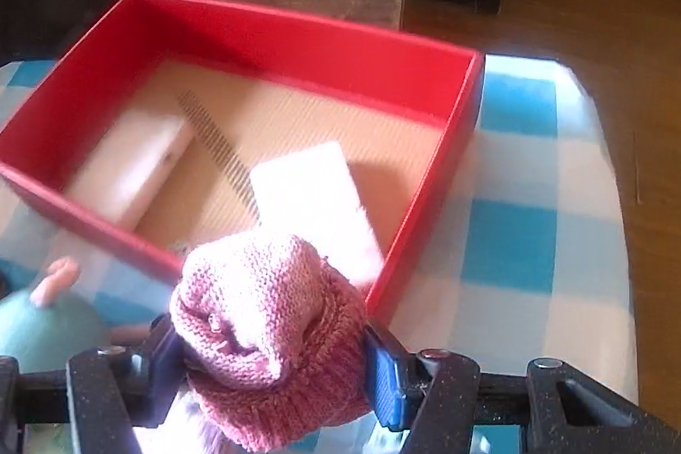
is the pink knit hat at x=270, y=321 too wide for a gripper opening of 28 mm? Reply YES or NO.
YES

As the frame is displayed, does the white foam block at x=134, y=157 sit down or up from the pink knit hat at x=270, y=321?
up

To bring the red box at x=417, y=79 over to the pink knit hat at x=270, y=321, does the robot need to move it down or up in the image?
down

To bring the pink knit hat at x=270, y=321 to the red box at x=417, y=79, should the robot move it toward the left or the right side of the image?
right

